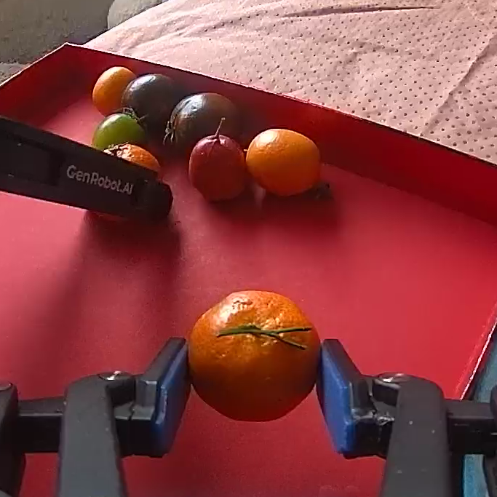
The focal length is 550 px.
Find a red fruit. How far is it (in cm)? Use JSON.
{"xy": [217, 167], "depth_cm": 26.1}
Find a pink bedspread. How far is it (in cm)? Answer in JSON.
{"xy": [455, 36], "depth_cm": 35.6}
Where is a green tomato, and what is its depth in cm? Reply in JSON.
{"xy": [119, 128], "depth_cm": 28.8}
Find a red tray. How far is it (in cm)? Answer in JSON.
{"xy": [402, 265], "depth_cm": 23.5}
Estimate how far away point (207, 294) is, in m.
0.239
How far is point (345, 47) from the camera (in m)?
0.364
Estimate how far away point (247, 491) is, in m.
0.177
